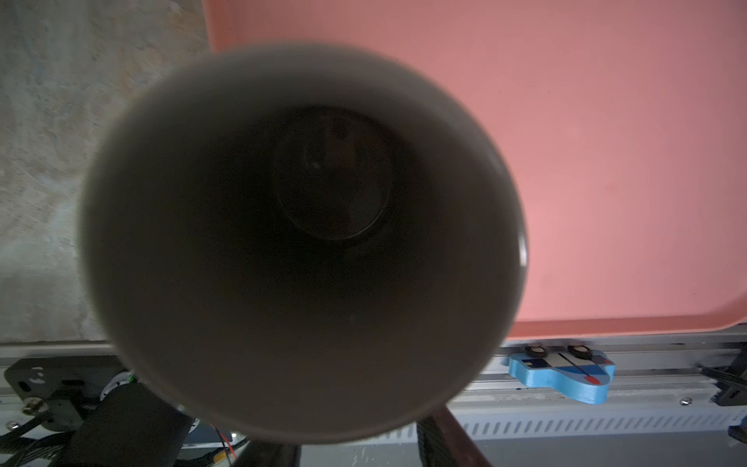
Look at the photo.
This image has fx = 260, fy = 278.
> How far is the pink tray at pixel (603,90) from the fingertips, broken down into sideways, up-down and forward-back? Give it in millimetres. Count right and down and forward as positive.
128, -94, 97
